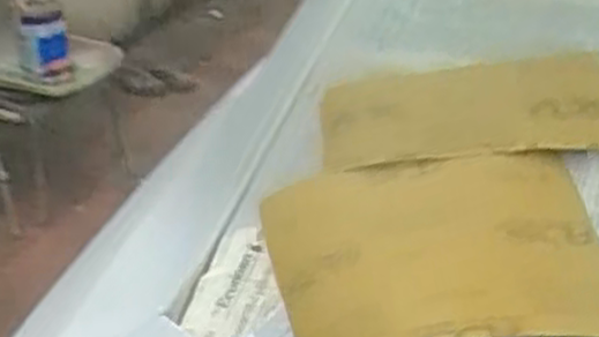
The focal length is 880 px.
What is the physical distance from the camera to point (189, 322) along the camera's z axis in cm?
60.9

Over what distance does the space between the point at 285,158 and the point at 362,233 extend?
0.389 ft

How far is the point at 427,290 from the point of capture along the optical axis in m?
0.548

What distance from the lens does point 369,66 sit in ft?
2.553

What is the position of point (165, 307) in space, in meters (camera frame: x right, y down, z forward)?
(-0.092, 0.096, 0.603)

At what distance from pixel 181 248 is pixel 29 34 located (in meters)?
2.110

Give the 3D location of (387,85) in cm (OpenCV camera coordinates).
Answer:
(7.2, -6.8, 73.6)

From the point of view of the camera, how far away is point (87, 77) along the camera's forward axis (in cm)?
273.3

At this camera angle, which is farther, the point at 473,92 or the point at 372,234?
the point at 473,92

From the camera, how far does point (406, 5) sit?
81.4 cm

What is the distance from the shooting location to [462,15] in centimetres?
78.9

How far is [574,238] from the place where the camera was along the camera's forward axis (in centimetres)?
58.8

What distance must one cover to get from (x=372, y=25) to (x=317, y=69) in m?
0.065

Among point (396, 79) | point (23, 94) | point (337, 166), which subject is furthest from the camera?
point (23, 94)

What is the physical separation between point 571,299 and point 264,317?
0.645 ft

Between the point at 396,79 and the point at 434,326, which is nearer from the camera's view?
the point at 434,326

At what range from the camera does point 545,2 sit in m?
0.767

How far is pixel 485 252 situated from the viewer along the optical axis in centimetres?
56.6

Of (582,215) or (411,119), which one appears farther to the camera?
(411,119)

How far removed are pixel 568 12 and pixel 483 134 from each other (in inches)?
6.66

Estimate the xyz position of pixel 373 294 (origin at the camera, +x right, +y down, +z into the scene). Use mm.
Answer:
(47, 80, 566)

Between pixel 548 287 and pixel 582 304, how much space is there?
22mm

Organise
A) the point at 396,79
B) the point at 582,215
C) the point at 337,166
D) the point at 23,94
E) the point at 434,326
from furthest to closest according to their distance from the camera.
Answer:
the point at 23,94, the point at 396,79, the point at 337,166, the point at 582,215, the point at 434,326
